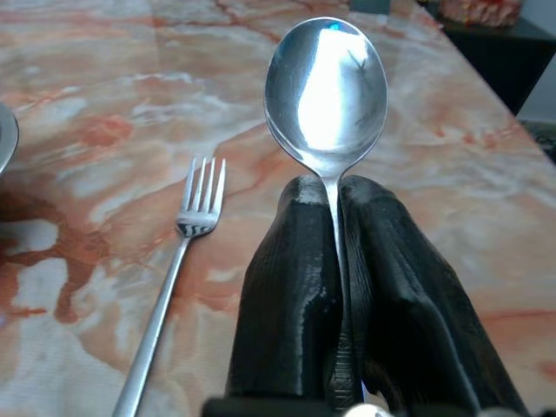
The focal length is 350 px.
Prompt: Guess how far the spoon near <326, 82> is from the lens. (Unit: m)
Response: 0.116 meters

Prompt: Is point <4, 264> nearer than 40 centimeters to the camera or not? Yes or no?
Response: yes

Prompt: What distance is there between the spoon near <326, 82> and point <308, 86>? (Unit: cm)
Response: 0.6 centimeters

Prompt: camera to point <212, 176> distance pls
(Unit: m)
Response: 0.227 meters

